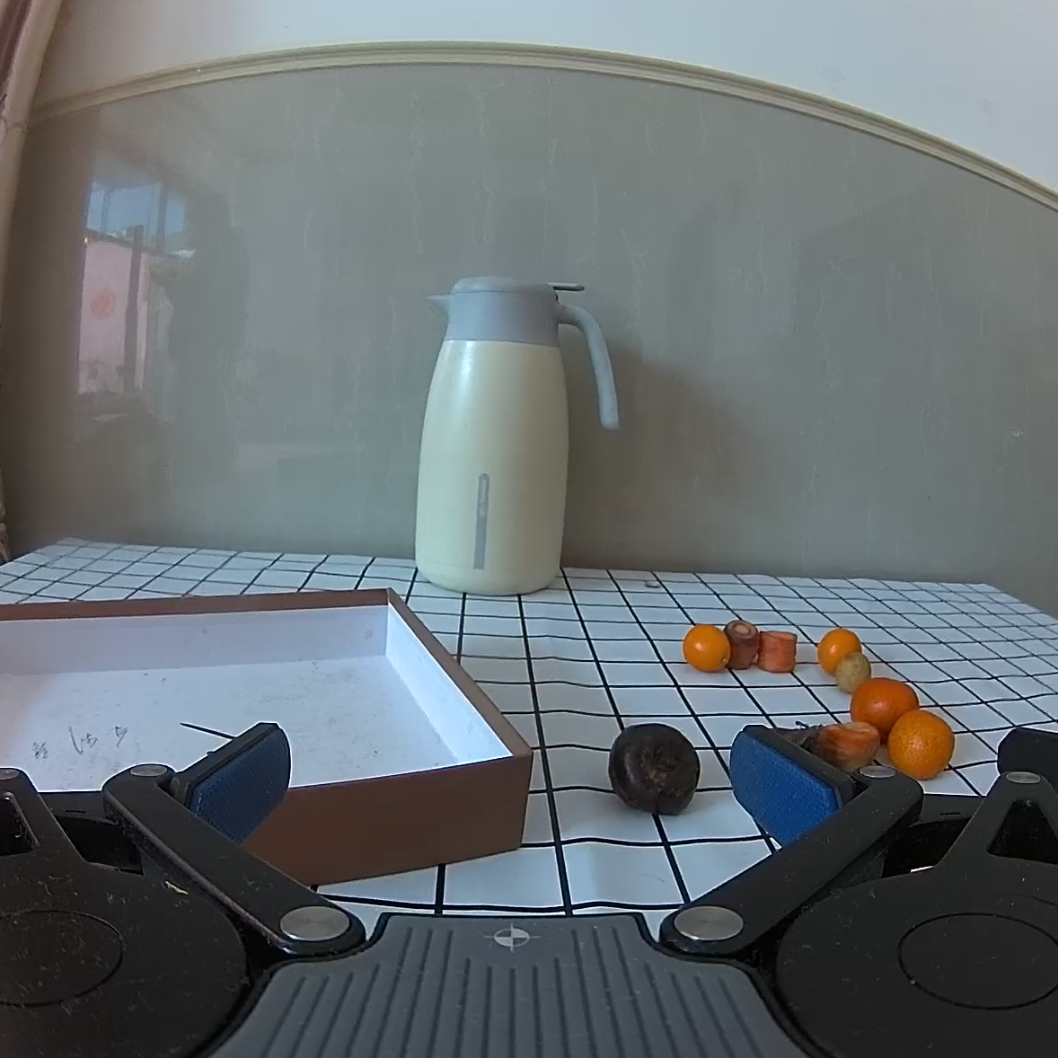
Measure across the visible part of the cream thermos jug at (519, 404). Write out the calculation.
Actual span ≈ 27.0 cm
Edges: (509, 594), (527, 282)
Span in pixels = √((527 − 509)² + (594 − 282)²) = 313 px
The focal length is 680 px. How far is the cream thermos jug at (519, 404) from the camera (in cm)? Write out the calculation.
Distance = focal length × actual span / span in pixels = 680 × 27.0 / 313 = 58.7 cm
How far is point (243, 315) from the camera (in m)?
0.639
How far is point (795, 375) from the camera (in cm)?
67.7
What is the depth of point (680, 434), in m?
0.688
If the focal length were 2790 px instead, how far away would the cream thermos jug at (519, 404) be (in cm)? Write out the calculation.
Distance = focal length × actual span / span in pixels = 2790 × 27.0 / 313 = 240.7 cm
